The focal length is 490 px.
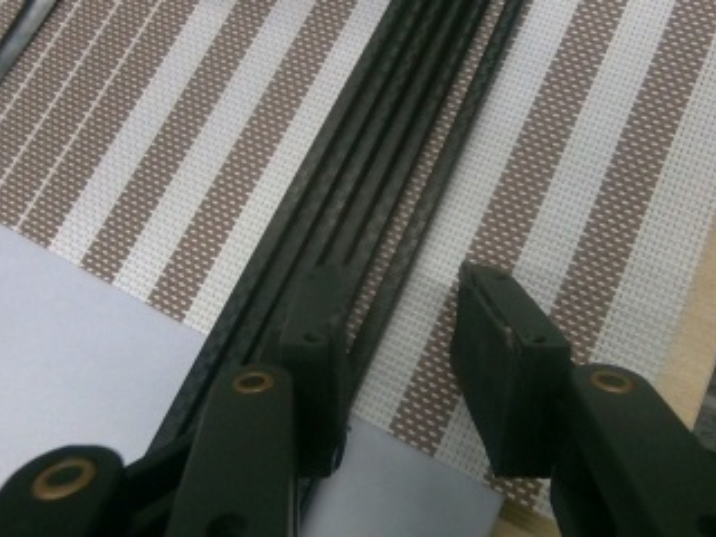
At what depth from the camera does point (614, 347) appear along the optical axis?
110 millimetres

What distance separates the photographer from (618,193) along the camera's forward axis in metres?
0.118

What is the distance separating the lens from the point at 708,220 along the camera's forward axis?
114 mm

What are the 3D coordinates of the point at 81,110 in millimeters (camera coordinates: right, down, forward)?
(-80, -46, 141)

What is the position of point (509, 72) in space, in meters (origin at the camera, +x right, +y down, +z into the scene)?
(0.040, -0.052, 0.129)

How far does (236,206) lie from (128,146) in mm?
38

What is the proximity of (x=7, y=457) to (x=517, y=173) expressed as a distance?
0.475 ft

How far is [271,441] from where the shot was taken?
58 millimetres

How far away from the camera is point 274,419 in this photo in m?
0.061

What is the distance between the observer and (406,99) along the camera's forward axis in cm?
12.6

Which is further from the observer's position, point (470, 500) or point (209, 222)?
point (209, 222)

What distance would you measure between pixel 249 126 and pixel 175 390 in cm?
7.2

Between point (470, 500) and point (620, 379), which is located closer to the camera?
point (620, 379)

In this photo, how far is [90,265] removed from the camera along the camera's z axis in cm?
12.9

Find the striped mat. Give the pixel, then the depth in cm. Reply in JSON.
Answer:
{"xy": [576, 168], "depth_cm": 12.0}

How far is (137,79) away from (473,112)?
9.6 cm

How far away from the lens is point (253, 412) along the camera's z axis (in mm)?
62
